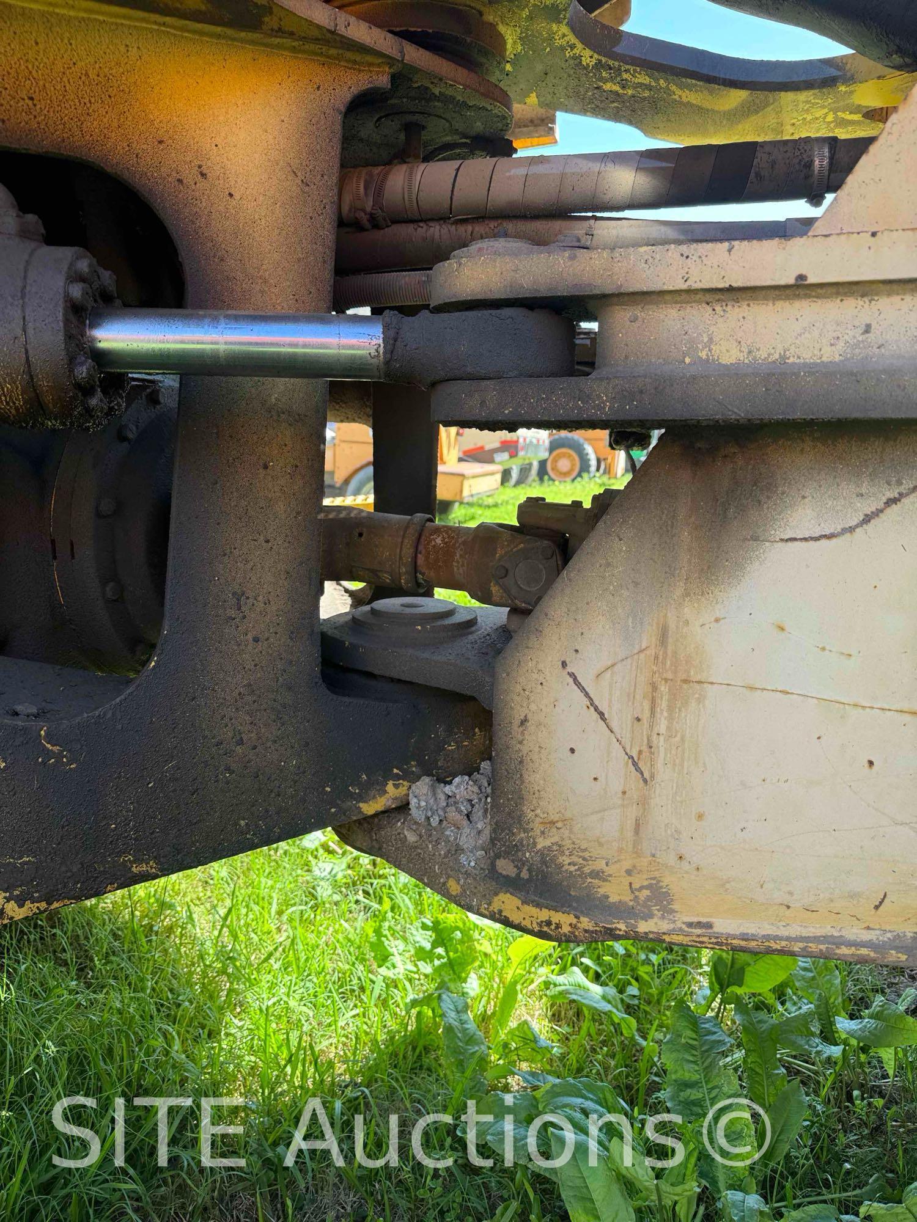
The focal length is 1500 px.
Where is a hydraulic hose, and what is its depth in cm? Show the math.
Pixel: (596, 181)
Opposite edges: (340, 199), (861, 155)
Span in the image = √((861 − 340)² + (199 − 155)²) = 523 px
True span ≈ 52.0 cm
Depth = focal length × true span / span in the image = 1500 × 52.0 / 523 = 149.1 cm
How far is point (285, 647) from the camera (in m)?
1.421
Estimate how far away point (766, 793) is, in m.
1.296
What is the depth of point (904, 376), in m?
1.170
